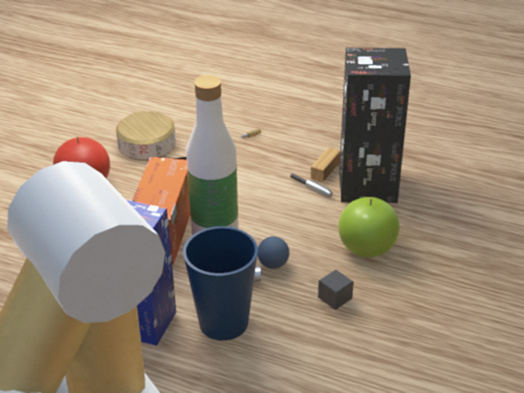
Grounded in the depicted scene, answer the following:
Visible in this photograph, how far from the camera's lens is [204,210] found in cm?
111.8

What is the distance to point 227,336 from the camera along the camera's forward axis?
3.396 feet

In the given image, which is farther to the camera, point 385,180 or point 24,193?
point 385,180

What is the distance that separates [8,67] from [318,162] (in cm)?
58.9

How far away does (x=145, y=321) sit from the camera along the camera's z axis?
101.4 cm

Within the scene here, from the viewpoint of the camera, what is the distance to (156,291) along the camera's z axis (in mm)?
999

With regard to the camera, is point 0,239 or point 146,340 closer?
point 146,340

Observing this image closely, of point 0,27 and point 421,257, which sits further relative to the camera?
point 0,27

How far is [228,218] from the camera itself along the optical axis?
3.713 ft

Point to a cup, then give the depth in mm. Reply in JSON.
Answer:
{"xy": [221, 291], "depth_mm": 980}

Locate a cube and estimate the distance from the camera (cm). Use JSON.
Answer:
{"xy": [335, 289], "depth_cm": 106.2}

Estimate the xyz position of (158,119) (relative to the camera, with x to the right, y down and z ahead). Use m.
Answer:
(-0.151, -0.111, 1.340)

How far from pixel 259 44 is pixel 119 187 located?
451mm

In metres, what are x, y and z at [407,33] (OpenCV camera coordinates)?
(0.256, -0.286, 1.620)

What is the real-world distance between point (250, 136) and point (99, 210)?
75.1 cm

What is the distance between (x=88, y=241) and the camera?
60.1cm

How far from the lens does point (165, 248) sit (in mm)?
1000

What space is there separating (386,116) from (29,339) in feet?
2.09

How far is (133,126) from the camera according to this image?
132.7 cm
